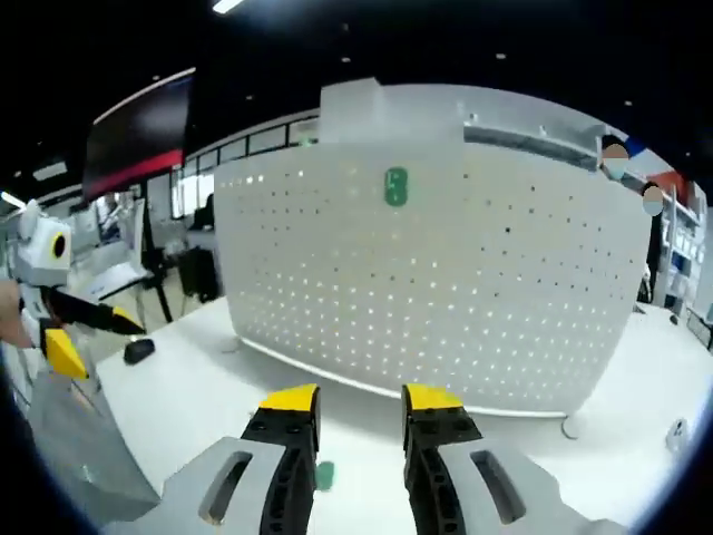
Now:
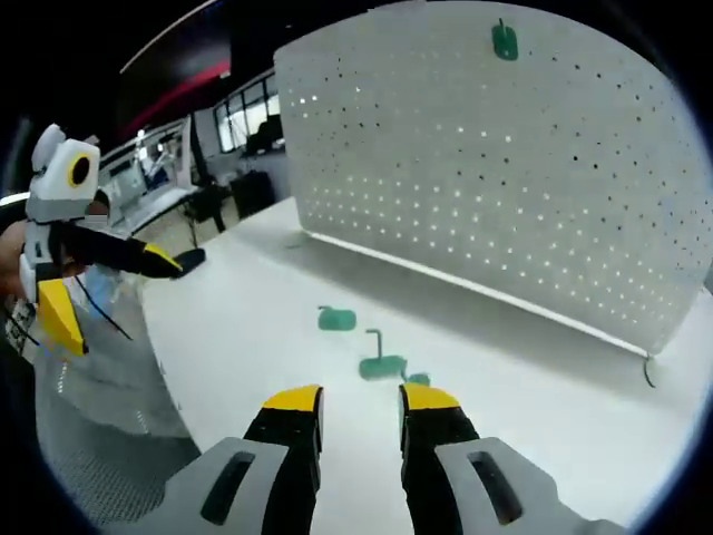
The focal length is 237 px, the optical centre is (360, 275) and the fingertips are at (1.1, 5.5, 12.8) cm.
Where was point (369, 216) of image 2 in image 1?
[297, 326]
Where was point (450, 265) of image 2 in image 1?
[370, 372]
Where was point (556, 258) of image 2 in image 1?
[466, 354]
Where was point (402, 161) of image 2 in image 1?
[322, 283]
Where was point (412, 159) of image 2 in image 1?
[331, 282]
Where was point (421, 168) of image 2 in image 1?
[339, 289]
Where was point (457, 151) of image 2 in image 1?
[369, 275]
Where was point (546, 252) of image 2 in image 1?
[457, 351]
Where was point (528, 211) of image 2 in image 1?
[437, 321]
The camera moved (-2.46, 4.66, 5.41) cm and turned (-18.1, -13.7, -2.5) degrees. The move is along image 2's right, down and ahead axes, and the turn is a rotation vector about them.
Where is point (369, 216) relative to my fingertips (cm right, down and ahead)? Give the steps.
Match in image 1: (297, 326)
Lens distortion: too large to triangulate
Depth ~ 34.5 cm
Right of the camera ~ 1.2 cm
Down from the camera ~ -8.7 cm
Offset = (right, down, depth) - fingertips = (1.2, -8.7, 34.5) - (1.1, 5.5, 12.8) = (0.1, -14.2, 21.7) cm
Between the fingers? no
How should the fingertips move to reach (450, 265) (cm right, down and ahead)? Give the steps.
Match in image 1: (370, 372)
Lens distortion: too large to triangulate
Depth ~ 30.7 cm
Right of the camera ~ 12.3 cm
Down from the camera ~ -1.3 cm
Offset = (right, down, depth) - fingertips = (12.3, -1.3, 30.7) - (1.1, 5.5, 12.8) = (11.2, -6.8, 17.9) cm
Between the fingers? no
